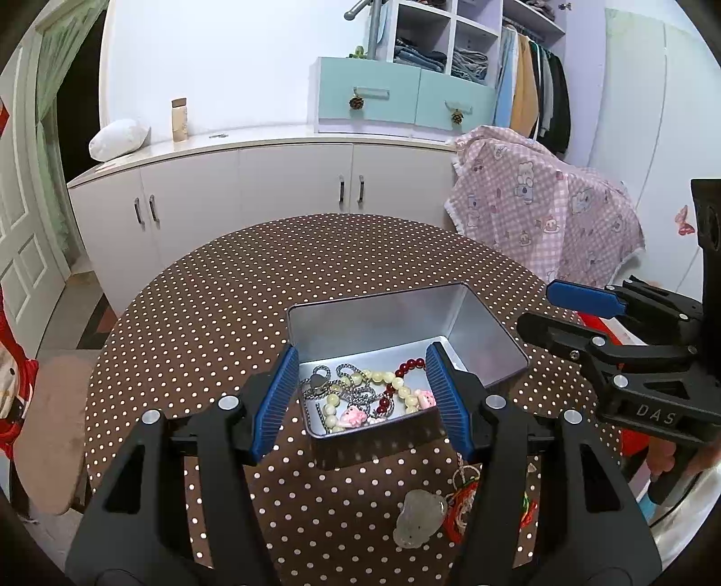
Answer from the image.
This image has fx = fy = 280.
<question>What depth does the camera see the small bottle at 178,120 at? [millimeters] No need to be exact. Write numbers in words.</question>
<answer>Eight hundred fifty-one millimetres</answer>
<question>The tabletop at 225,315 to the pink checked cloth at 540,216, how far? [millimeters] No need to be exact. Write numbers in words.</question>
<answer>Eight hundred thirty-one millimetres</answer>
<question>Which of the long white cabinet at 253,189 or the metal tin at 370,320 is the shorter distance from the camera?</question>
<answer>The metal tin</answer>
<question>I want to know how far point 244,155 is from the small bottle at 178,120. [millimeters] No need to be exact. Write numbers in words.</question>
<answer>Five hundred five millimetres</answer>
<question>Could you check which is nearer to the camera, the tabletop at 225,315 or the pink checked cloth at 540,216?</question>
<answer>The tabletop</answer>
